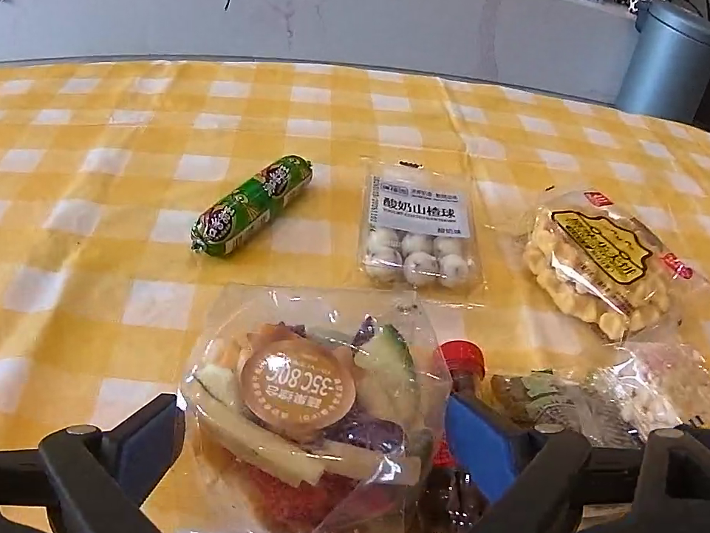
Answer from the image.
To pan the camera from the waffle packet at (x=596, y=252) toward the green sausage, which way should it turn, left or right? left
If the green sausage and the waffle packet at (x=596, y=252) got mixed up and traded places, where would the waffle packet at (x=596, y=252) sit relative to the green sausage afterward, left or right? left
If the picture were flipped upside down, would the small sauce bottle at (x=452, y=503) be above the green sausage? yes
